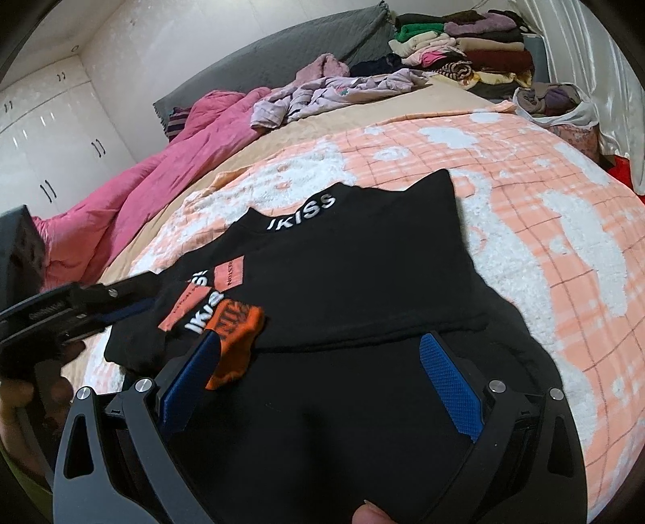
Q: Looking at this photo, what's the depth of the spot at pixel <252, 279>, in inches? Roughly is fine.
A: 10
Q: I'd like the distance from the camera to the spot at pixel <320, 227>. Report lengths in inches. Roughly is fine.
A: 11
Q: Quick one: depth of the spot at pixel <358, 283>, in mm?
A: 201
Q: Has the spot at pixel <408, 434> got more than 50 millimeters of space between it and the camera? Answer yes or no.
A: yes
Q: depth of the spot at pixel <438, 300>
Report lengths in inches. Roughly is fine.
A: 6
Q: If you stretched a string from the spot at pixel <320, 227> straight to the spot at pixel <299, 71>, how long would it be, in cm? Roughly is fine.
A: 168
